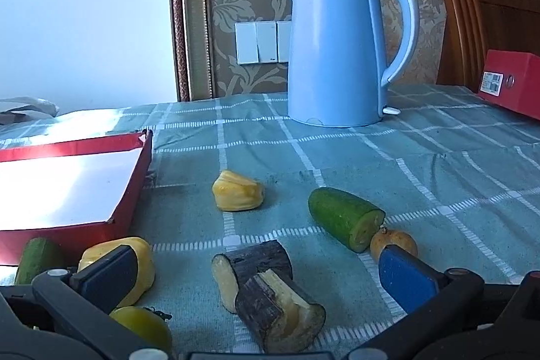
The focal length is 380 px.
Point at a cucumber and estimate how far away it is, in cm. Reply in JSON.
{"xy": [352, 219], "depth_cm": 23.4}
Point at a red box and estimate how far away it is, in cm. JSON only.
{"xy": [527, 84], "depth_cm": 44.8}
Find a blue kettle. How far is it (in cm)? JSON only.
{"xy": [338, 75], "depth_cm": 49.6}
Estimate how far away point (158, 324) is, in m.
0.158
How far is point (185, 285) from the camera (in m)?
0.222
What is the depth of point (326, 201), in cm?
26.3
